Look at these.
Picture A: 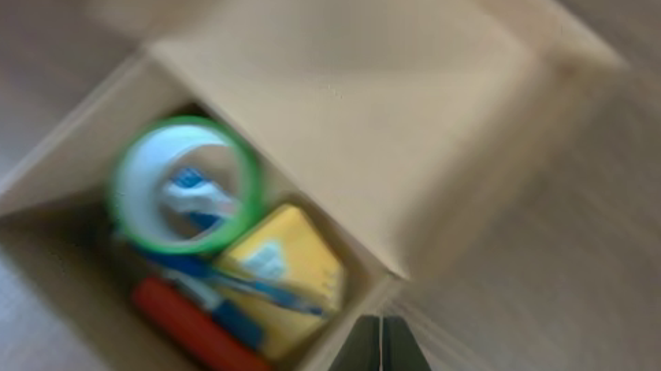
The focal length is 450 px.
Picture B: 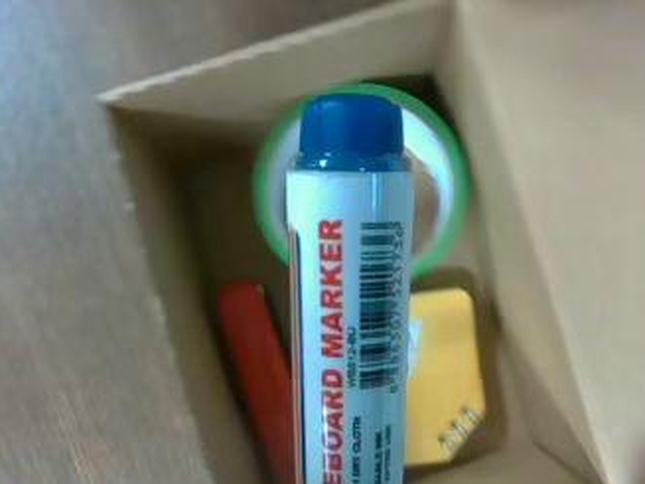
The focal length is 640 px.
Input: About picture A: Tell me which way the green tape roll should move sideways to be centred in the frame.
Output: right
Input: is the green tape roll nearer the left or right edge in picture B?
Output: right
